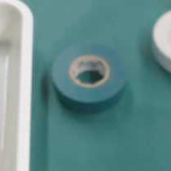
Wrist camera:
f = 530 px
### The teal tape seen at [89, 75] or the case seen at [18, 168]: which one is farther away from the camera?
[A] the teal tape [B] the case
[A] the teal tape

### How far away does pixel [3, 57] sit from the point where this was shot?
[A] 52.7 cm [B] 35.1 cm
[A] 52.7 cm

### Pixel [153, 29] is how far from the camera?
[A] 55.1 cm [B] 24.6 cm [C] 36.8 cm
[A] 55.1 cm

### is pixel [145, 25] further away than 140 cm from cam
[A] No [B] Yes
[A] No

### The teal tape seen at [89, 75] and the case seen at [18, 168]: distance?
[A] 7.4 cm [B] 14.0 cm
[B] 14.0 cm

